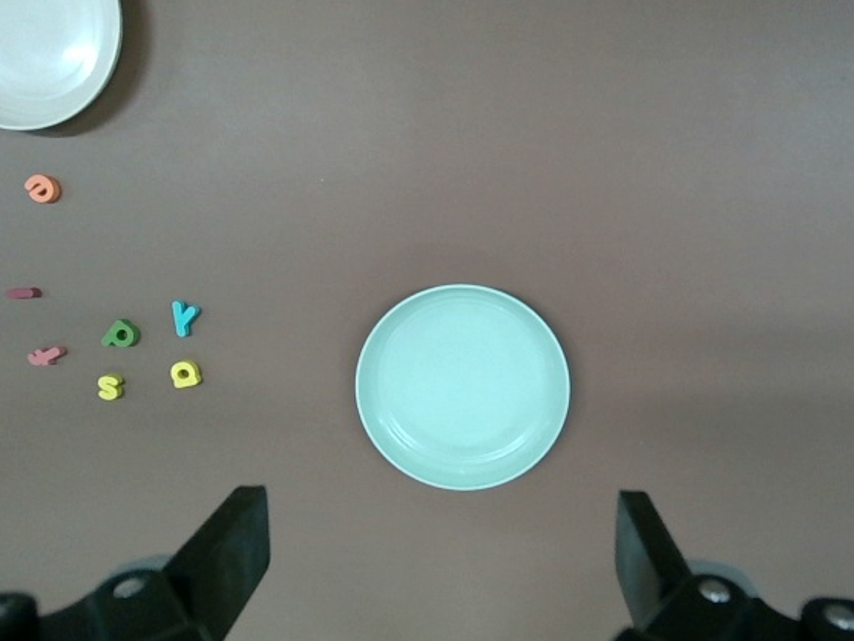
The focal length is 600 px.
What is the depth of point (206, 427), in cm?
59.1
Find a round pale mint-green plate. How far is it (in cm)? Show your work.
Location: (463, 388)
Edge pixels: (356, 387), (569, 387)
Span in pixels = 569 - 356 = 213 px
Physical span: about 19.7 cm
Depth = focal length * physical span / span in pixels = 600 * 19.7 / 213 = 55.5 cm
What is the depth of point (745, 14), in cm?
50.7
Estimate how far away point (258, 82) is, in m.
0.535
